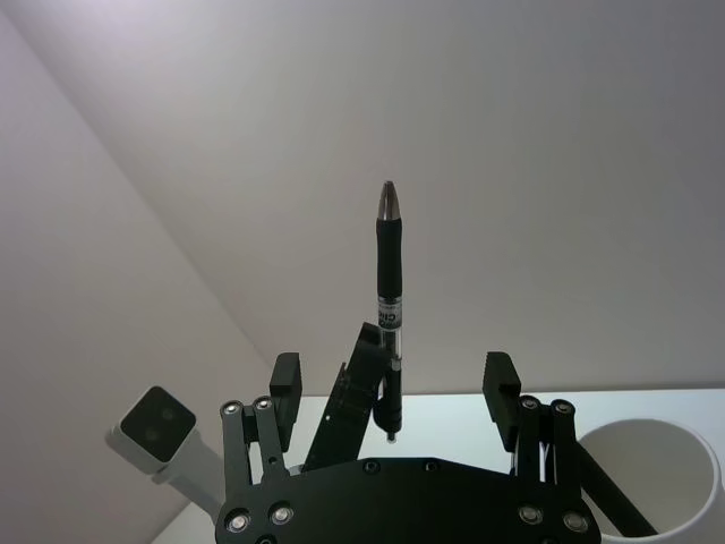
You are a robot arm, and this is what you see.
what depth is point (642, 382) at
17.9 inches
Between point (167, 336) and point (442, 364), which is further from where the shot was taken?
Point (167, 336)
point (525, 333) vs point (443, 116), which is further away
Point (525, 333)
From the camera's point of view, which is nearer: point (197, 16) or point (249, 332)?
Point (197, 16)
